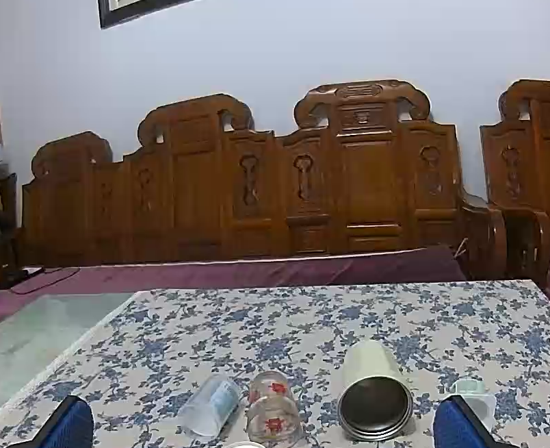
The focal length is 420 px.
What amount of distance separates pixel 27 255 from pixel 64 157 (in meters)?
0.58

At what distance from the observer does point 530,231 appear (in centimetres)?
96.7

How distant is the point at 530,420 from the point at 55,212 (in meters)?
2.12

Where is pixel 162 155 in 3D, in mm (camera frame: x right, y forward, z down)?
(-487, 1789, -309)

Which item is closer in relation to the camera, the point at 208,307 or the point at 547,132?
the point at 208,307

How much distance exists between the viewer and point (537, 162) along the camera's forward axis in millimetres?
1390

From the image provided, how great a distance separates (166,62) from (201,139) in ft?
1.32

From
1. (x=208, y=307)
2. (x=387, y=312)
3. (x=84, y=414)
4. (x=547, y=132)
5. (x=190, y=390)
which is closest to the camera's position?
(x=84, y=414)

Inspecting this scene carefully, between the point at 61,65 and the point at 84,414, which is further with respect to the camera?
the point at 61,65

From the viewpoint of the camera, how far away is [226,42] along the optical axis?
1665mm

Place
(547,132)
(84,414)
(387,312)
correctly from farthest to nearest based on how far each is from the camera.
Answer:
(547,132), (387,312), (84,414)

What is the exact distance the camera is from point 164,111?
1.77 m

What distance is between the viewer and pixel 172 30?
170.6cm

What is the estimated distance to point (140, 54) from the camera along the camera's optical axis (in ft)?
5.79

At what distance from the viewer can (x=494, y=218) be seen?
0.94m

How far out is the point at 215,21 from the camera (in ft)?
5.42

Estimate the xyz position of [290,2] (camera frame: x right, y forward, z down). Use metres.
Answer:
(0.067, 1.568, -0.917)

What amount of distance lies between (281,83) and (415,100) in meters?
0.53

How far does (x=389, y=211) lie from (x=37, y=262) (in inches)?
68.88

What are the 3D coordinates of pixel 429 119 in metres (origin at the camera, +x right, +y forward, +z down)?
(0.595, 1.526, -0.417)

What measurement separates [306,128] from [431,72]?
0.55m

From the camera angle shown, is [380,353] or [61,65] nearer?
[380,353]

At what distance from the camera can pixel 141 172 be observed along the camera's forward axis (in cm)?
181.6
